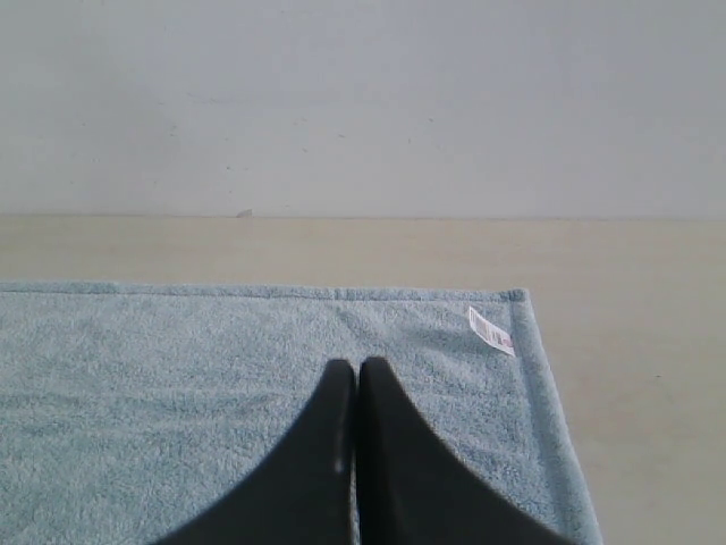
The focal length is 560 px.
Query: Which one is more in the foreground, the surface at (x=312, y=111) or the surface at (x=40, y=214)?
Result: the surface at (x=312, y=111)
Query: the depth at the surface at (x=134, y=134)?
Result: ~67.7 centimetres
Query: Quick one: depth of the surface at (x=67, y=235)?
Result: ~68.1 centimetres
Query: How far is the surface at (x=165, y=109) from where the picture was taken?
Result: ~65.8 centimetres
